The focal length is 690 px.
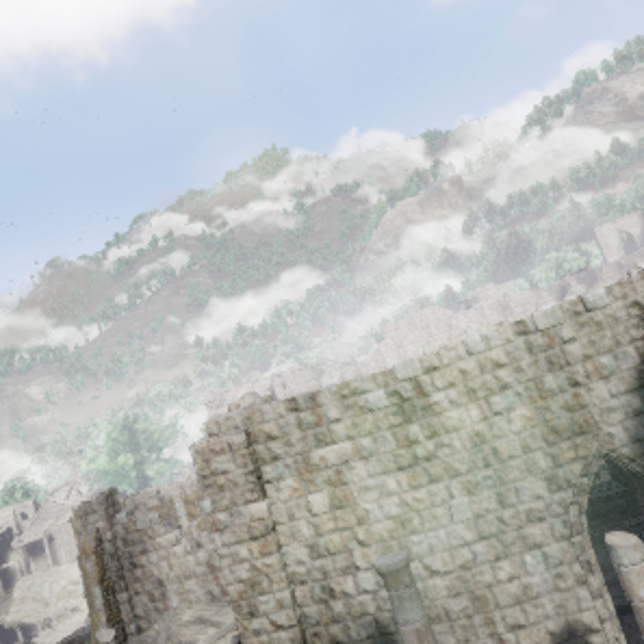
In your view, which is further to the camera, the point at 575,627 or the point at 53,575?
the point at 53,575

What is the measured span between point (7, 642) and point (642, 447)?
6706 cm

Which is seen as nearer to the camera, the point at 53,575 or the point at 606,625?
the point at 606,625

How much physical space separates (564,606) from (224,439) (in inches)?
286

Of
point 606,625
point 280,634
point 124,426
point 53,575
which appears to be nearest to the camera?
point 606,625

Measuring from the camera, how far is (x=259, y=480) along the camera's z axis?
15.1 m

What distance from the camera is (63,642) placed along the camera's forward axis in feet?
127

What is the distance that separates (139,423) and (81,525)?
51822 mm

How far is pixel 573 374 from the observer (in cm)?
1406

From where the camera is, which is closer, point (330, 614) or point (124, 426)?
point (330, 614)

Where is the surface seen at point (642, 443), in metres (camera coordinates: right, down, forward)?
(5.99, 2.18, 13.79)

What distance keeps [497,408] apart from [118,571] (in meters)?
17.7

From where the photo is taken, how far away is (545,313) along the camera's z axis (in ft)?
46.2

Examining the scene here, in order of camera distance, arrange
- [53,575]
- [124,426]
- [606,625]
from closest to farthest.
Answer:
[606,625]
[53,575]
[124,426]

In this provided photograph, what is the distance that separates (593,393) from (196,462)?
323 inches

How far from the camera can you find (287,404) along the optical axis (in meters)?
15.3

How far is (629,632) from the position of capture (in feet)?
52.8

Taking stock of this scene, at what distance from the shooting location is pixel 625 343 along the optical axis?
45.4 feet

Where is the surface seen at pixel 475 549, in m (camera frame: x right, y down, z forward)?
(2.96, 4.34, 14.49)

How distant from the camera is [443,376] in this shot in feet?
48.1

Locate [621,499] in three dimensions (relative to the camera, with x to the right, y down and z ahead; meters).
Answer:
(9.16, 5.30, 22.86)

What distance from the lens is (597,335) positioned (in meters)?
14.0

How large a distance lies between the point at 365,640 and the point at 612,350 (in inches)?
298
